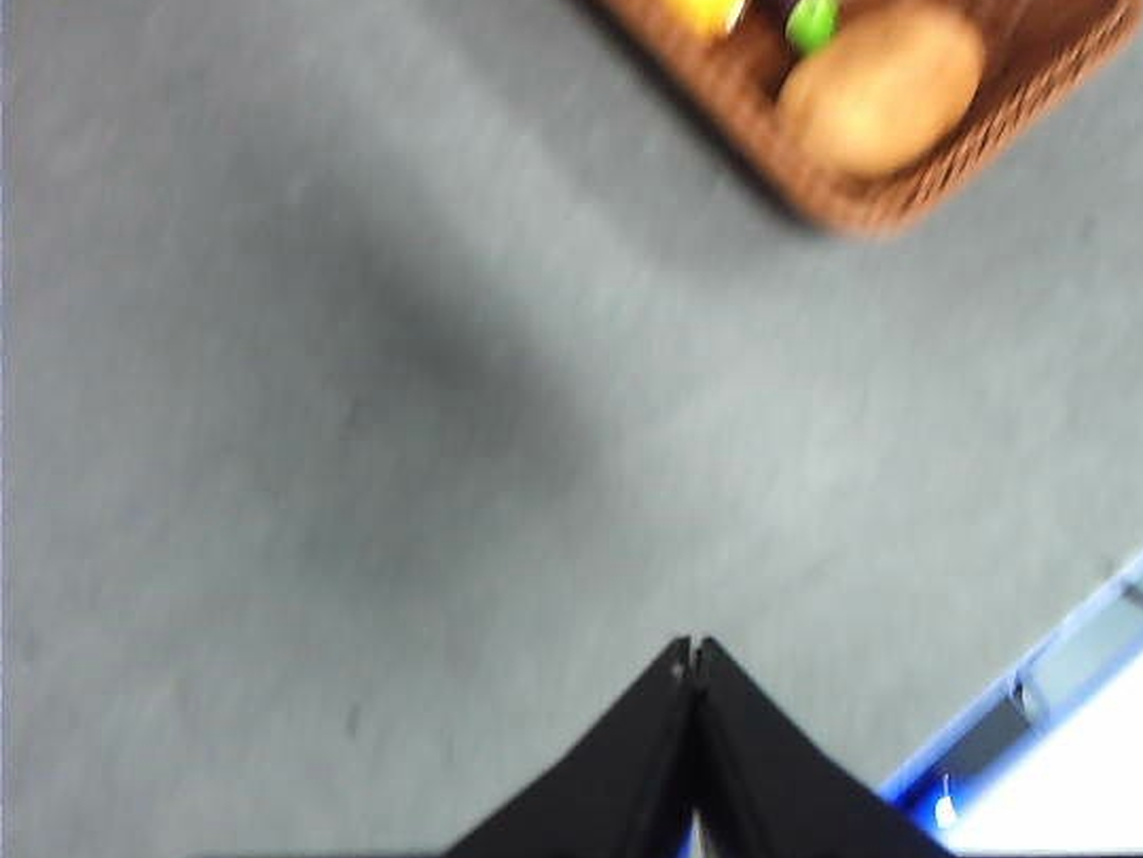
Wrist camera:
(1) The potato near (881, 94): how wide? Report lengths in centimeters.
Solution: Approximately 6.3 cm
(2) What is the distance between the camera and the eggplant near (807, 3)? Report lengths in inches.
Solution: Approximately 17.3 in
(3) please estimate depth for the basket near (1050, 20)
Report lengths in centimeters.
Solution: Approximately 45.8 cm
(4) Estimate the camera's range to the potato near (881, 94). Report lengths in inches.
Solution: Approximately 16.3 in
